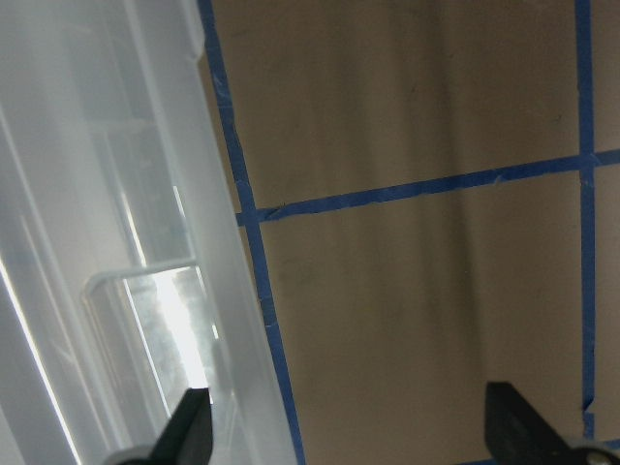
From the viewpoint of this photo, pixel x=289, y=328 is 34.3 centimetres away.
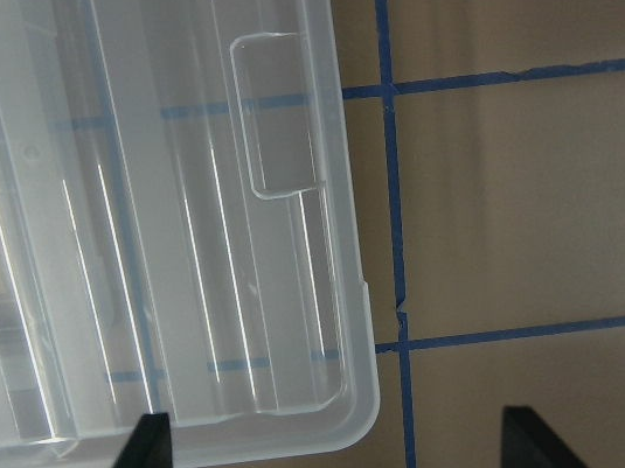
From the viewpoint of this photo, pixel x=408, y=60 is 46.6 centimetres away.
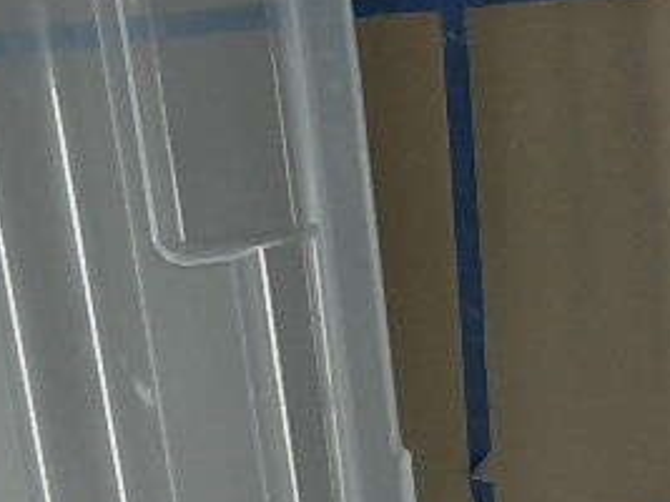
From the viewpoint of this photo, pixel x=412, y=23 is 46.5 centimetres away.
